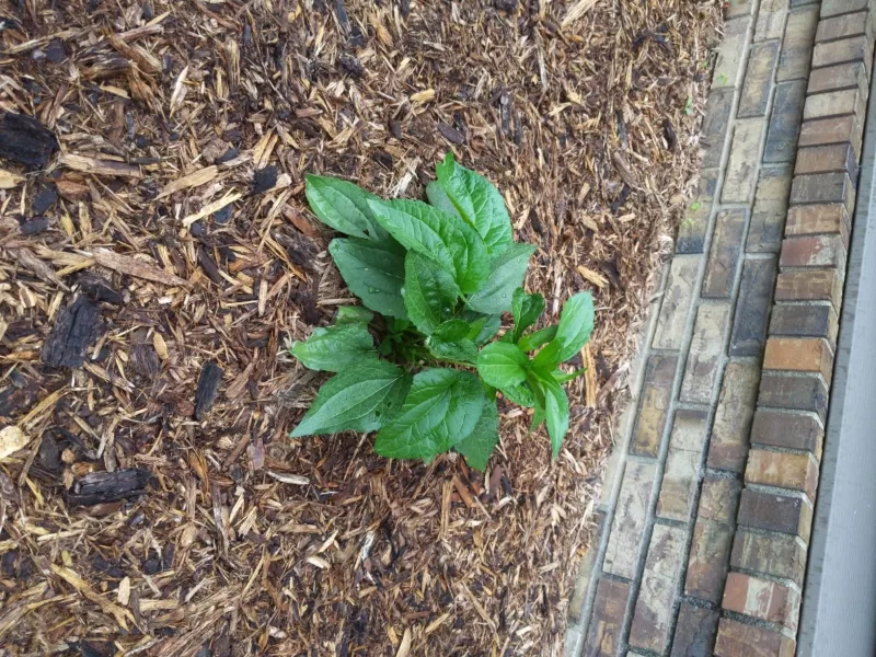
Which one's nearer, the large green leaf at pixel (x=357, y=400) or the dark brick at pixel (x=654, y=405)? the large green leaf
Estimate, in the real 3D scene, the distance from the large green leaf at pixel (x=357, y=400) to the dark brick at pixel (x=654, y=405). approx. 0.82 meters
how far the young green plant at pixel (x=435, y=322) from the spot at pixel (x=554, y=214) approx. 0.52 meters
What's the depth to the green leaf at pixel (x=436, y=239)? approx. 1.32 meters
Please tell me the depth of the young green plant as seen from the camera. approx. 1.35 meters
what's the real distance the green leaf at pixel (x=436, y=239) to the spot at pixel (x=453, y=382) approx. 0.22 meters
